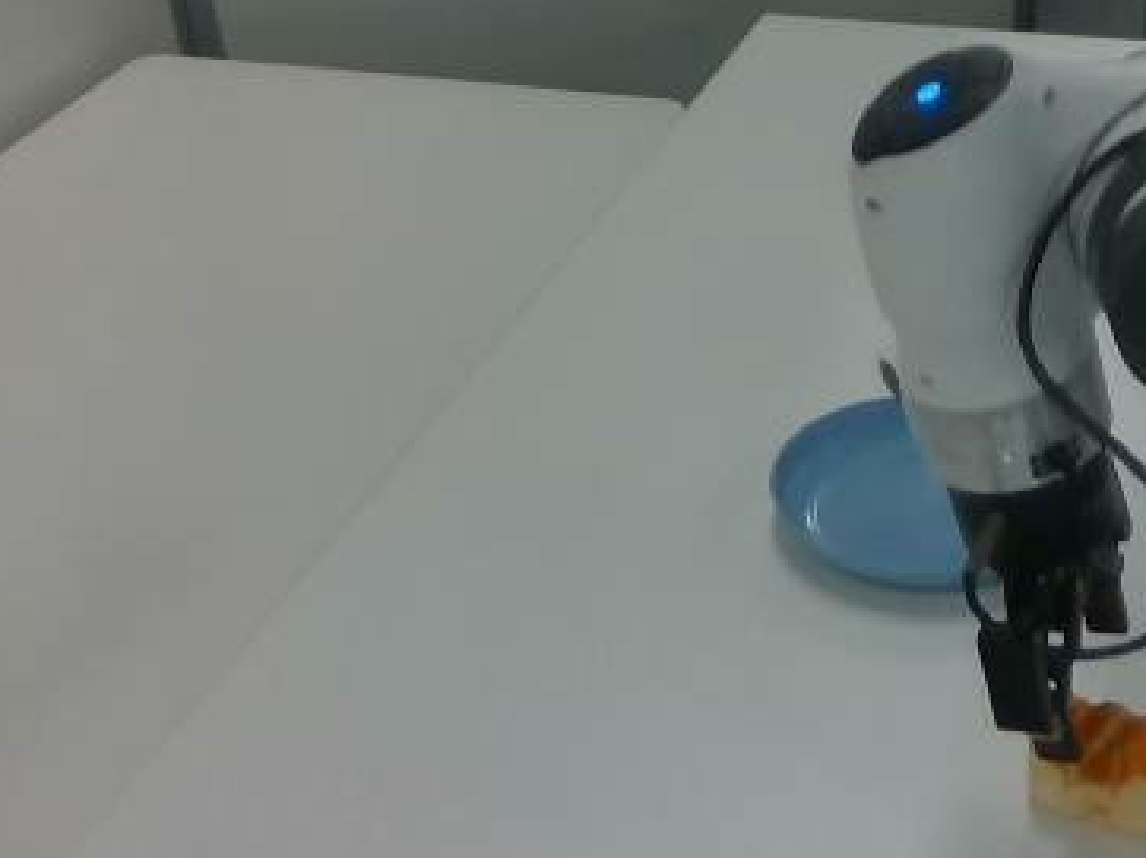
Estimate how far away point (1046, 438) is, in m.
0.833
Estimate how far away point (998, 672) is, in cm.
89.4
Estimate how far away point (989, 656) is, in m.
0.891
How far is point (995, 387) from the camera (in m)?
0.816
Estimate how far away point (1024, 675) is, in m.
0.888
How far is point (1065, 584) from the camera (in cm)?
91.2
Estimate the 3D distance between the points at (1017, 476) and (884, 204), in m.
0.144
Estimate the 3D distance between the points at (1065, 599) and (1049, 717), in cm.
5.6
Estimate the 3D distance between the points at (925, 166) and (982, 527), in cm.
19.3
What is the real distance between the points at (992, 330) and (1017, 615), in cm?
15.6
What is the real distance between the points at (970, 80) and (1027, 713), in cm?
30.4
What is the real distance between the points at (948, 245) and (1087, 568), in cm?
23.4
